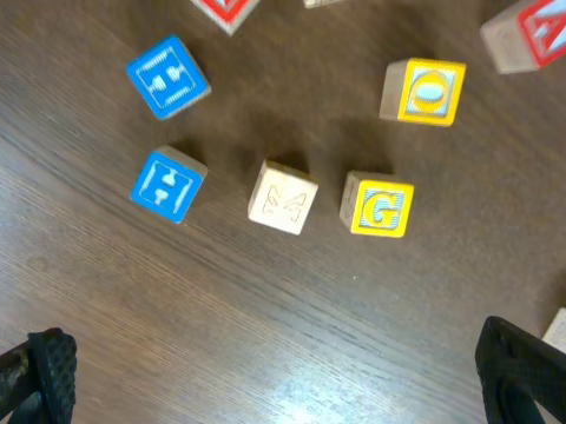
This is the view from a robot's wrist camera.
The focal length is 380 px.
1. Looking at this frame, how far are the fingertips from the cube at (541, 28)? Report lengths in cm. Leave out the unit.
21.0
